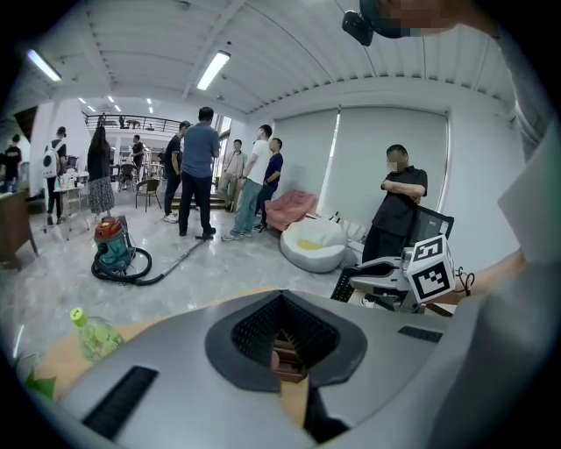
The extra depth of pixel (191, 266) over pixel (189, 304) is 0.39 m.
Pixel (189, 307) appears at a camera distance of 0.76 m.
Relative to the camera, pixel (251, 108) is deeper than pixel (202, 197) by 1.37 m.
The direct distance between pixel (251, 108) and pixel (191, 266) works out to 4.14 m.
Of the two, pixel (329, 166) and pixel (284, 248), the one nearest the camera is pixel (284, 248).
